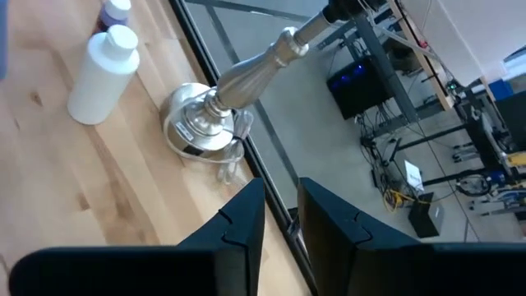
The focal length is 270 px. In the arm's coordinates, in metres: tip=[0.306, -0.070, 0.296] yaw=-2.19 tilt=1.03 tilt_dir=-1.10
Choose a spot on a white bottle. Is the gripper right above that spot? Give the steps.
White bottle: at (110, 65)
Going straight down, the gripper lands at: (117, 258)
Offset right in the image ≈ -0.075 m
Offset up in the image ≈ 0.164 m
Image right, in the arm's axes = (cos(yaw), sin(yaw)) = (cos(-2.19), sin(-2.19)) = (-0.580, -0.814)
Image up, in the arm's axes = (-sin(yaw), cos(yaw)) = (0.814, -0.580)
Move = offset right * image right + offset up * image up = -0.075 * (-0.580, -0.814) + 0.164 * (0.814, -0.580) = (0.177, -0.034) m
Goal = tip + move = (0.306, -0.070) + (0.177, -0.034) = (0.483, -0.104) m
Distance to move = sqrt(0.177^2 + (-0.034)^2) = 0.180 m
Lined up (within 0.02 m)? 0.180 >= 0.02, so no
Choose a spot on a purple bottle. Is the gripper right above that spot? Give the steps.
Purple bottle: at (113, 16)
Going straight down, the gripper lands at: (117, 258)
Offset right in the image ≈ -0.093 m
Offset up in the image ≈ 0.282 m
Image right, in the arm's axes = (cos(yaw), sin(yaw)) = (cos(-2.19), sin(-2.19)) = (-0.580, -0.814)
Image up, in the arm's axes = (-sin(yaw), cos(yaw)) = (0.814, -0.580)
Move = offset right * image right + offset up * image up = -0.093 * (-0.580, -0.814) + 0.282 * (0.814, -0.580) = (0.283, -0.088) m
Goal = tip + move = (0.306, -0.070) + (0.283, -0.088) = (0.589, -0.158) m
Distance to move = sqrt(0.283^2 + (-0.088)^2) = 0.296 m
Lined up (within 0.02 m)? 0.296 >= 0.02, so no
